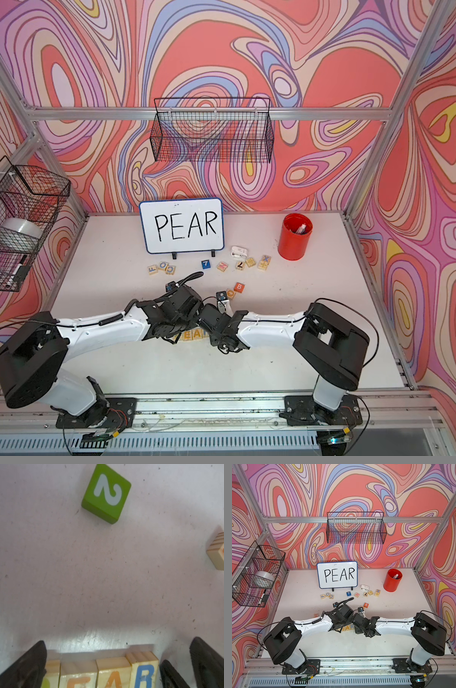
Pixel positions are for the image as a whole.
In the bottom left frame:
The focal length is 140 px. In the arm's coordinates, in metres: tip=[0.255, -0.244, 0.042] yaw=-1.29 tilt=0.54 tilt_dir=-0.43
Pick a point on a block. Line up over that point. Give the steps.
Block: pixel (112, 667)
Going straight down, the gripper lands at: (100, 628)
Gap right in the picture ≈ 0.007 m
Gap up in the picture ≈ -0.028 m
Picture right, in the arm's axes = (cos(yaw), sin(yaw)) = (cos(-1.29), sin(-1.29)) = (0.277, -0.961)
Picture up, in the arm's axes = (-sin(yaw), cos(yaw)) = (0.961, 0.277)
Move = gap right * picture right + gap up * picture up = 0.007 * (0.277, -0.961) + (-0.028) * (0.961, 0.277) = (-0.025, -0.014) m
Goal = tip + move = (0.255, -0.244) + (-0.025, -0.014) = (0.230, -0.258) m
Length of the move = sqrt((-0.025)^2 + (-0.014)^2) = 0.029 m
Lined up before moving (within 0.02 m)? 0.029 >= 0.02, so no
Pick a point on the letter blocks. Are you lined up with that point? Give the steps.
Letter blocks: pixel (85, 667)
Going straight down, the gripper lands at: (100, 628)
Gap right in the picture ≈ -0.015 m
Gap up in the picture ≈ -0.026 m
Picture right, in the arm's axes = (cos(yaw), sin(yaw)) = (cos(-1.29), sin(-1.29)) = (0.277, -0.961)
Picture up, in the arm's axes = (-sin(yaw), cos(yaw)) = (0.961, 0.277)
Move = gap right * picture right + gap up * picture up = -0.015 * (0.277, -0.961) + (-0.026) * (0.961, 0.277) = (-0.029, 0.007) m
Goal = tip + move = (0.255, -0.244) + (-0.029, 0.007) = (0.226, -0.237) m
Length of the move = sqrt((-0.029)^2 + 0.007^2) = 0.030 m
Lined up (within 0.02 m)? 0.030 >= 0.02, so no
